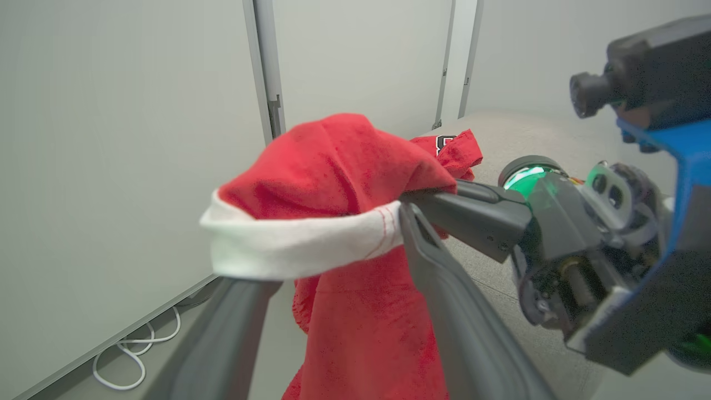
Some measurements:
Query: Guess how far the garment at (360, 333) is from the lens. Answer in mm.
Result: about 134 mm
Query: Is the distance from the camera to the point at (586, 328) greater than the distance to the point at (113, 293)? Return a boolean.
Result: false
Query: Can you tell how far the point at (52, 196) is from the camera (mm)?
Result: about 438 mm
